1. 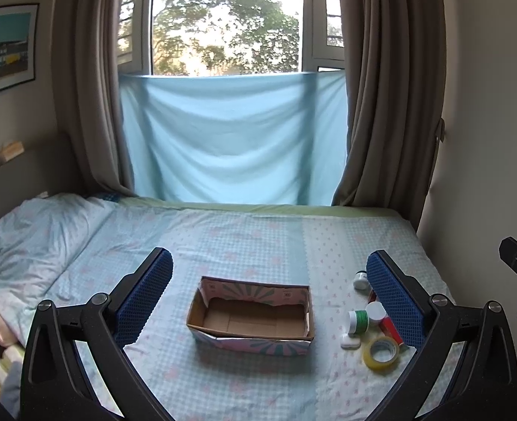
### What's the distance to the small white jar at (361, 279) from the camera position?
Depth: 0.677 m.

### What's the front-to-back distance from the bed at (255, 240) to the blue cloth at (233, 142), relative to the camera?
Around 0.255 m deeper.

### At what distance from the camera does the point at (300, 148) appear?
That's 1.177 m.

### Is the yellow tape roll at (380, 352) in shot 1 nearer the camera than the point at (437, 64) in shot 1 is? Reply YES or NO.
YES

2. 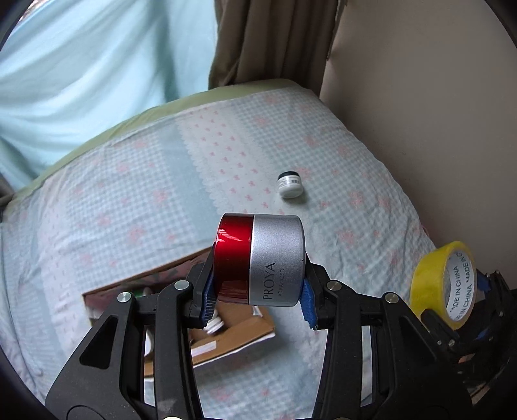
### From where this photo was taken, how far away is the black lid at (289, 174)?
That's 0.444 m.

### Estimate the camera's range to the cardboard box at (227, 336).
0.286 m or so.

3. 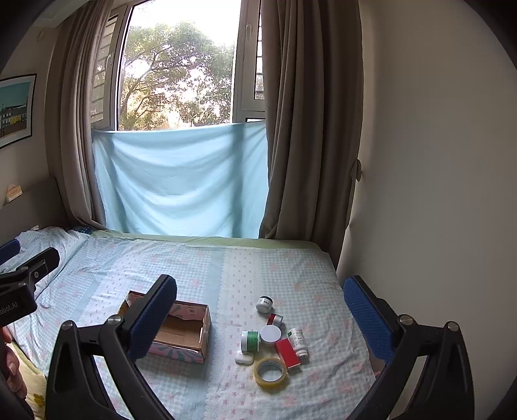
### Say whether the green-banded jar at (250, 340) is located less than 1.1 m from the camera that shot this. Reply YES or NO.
YES

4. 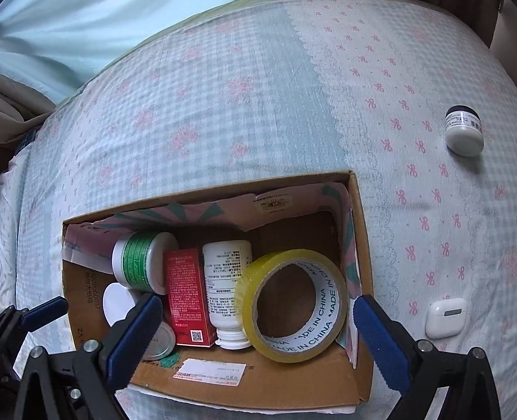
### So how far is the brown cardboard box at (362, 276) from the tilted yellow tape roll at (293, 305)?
Estimated: 0.111 m.

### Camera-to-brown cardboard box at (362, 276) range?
0.125 m from the camera.

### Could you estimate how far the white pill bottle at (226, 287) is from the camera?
It's about 0.195 m away.

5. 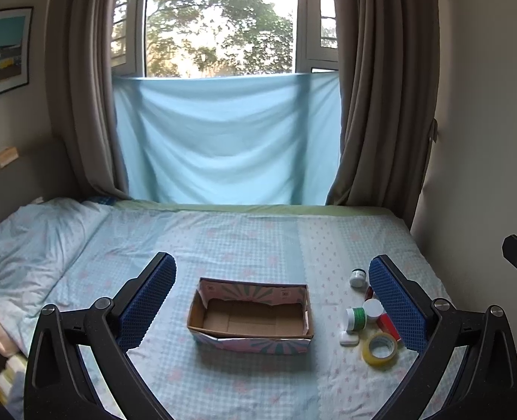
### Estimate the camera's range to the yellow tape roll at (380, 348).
Depth: 0.508 m.

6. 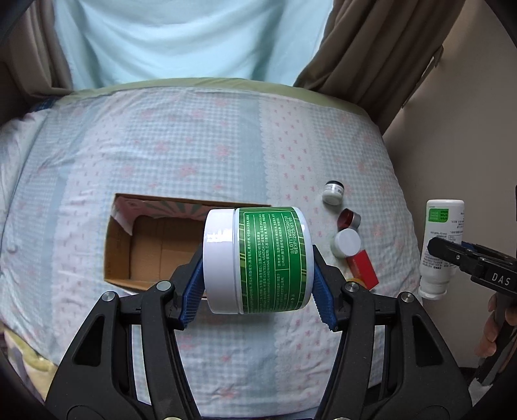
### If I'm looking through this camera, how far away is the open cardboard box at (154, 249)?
Depth: 0.386 m.

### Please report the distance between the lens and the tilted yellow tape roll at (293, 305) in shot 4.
Depth: 0.215 m.

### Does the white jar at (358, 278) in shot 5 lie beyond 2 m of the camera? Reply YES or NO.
NO

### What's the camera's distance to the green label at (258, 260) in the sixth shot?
I'd estimate 0.093 m.

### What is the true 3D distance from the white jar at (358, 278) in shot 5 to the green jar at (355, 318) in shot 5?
That's roughly 0.168 m.

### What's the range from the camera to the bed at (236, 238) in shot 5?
0.945 m, roughly.

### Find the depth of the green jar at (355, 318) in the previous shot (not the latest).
0.553 m.

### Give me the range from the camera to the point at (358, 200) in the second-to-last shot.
I'd estimate 1.109 m.

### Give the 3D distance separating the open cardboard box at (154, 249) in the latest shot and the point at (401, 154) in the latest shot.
It's about 1.023 m.

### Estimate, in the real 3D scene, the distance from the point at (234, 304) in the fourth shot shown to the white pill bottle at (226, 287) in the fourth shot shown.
I'd say 0.018 m.

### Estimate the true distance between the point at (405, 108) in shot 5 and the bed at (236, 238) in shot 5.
Best guess: 0.963 m.

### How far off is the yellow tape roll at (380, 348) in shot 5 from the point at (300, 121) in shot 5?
Straight line: 1.056 m.

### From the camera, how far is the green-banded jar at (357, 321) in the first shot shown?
Roughly 0.543 m.

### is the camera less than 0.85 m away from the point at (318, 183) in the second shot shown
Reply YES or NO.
YES

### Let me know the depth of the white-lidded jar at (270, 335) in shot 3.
Somewhere near 0.563 m.

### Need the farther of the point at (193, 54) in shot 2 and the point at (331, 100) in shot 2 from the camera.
The point at (331, 100) in shot 2.

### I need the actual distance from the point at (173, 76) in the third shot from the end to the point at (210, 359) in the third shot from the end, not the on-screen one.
About 0.434 m apart.

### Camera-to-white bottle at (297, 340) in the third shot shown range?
Roughly 0.538 m.

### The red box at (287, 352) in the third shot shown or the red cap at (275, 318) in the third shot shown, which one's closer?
The red box.

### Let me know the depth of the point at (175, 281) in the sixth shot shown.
It's about 0.080 m away.

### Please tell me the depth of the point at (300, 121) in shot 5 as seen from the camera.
It's roughly 1.105 m from the lens.

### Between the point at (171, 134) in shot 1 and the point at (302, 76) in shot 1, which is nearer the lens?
Pretty sure it's the point at (302, 76) in shot 1.

